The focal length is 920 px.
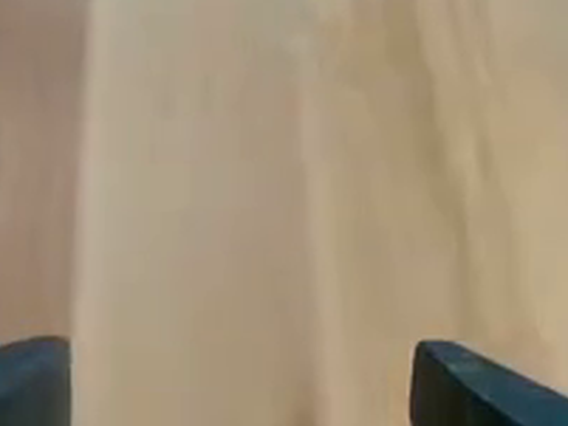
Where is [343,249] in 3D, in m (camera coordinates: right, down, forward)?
(0.010, 0.007, 0.174)

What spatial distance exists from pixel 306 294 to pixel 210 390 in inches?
1.01

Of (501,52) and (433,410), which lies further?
(501,52)

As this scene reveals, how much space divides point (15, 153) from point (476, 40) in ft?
0.332

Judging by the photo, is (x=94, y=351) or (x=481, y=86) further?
(x=481, y=86)

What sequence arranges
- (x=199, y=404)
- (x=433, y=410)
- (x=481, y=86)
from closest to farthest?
(x=433, y=410) < (x=199, y=404) < (x=481, y=86)

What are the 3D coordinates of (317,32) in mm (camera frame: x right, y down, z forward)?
(6, -38, 197)

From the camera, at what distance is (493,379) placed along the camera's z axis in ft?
0.313

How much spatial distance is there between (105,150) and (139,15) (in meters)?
0.034

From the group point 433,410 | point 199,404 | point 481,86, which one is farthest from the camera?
point 481,86

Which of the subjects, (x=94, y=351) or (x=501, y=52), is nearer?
(x=94, y=351)

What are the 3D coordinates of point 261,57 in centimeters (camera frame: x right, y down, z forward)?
(-0.5, -3.2, 19.0)

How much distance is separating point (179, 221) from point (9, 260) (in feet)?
0.104

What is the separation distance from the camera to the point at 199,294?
0.163 m

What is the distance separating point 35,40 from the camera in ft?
0.593

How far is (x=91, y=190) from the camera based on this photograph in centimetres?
16.8

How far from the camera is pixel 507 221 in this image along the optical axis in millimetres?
184

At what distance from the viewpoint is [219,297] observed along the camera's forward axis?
0.164m

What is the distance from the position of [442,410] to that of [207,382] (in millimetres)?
65

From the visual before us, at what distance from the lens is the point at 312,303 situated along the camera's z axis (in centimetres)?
16.8

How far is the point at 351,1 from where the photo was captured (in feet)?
0.664

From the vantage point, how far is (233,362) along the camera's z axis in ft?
0.521

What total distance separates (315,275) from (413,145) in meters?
0.037
